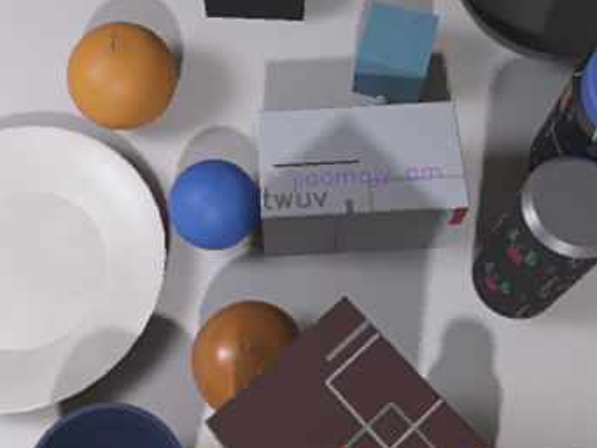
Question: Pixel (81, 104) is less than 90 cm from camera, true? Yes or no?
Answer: yes

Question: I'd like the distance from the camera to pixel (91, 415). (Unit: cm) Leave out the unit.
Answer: 45.1

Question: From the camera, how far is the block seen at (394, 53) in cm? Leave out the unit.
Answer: 55.4

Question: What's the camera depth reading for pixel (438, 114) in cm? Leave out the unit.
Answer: 50.7

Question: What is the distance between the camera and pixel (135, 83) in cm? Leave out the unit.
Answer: 52.9

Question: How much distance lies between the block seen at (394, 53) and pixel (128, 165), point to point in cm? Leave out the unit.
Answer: 18.6

